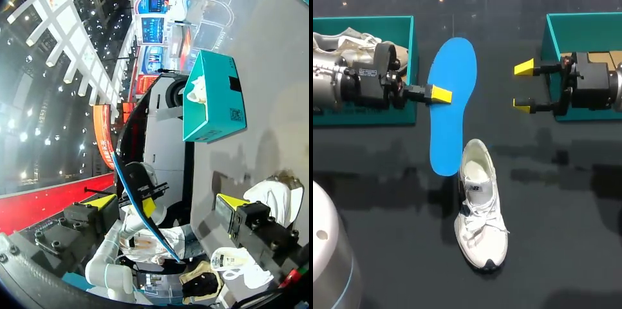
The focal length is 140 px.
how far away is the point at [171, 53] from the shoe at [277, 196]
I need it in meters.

6.85 m

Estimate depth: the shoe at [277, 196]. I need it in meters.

0.15 m

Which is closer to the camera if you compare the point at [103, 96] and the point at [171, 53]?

the point at [171, 53]

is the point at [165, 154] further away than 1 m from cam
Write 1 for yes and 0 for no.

1

